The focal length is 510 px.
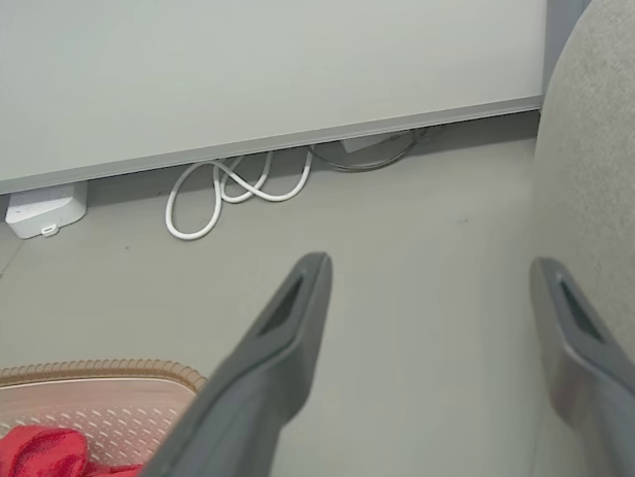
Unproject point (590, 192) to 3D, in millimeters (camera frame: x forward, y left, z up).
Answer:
(228, -134, 24)

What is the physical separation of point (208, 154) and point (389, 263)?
279 mm

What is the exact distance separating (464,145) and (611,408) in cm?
67.1

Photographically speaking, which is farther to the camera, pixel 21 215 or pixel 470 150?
pixel 21 215

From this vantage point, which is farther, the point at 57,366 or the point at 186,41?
the point at 186,41

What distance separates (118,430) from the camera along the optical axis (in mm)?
421

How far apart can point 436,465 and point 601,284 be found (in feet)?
0.877

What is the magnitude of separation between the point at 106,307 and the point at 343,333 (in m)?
0.291

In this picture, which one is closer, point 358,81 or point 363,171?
point 358,81

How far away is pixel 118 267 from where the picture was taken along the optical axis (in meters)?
0.693

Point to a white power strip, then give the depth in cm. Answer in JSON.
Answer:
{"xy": [45, 210], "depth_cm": 76.6}

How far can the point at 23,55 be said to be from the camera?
0.608 meters

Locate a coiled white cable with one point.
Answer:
(234,192)

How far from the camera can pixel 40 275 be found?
0.718 metres

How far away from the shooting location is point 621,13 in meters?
0.229

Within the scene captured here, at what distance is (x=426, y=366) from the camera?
1.567 ft

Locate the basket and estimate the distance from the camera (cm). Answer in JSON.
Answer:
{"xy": [37, 377], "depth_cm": 39.2}

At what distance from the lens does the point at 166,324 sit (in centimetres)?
60.6

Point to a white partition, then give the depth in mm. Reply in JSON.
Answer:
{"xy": [191, 11], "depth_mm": 557}

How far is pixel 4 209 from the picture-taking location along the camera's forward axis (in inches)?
33.36

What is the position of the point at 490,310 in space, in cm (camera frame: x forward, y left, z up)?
(49.8, -17.7, -7.5)
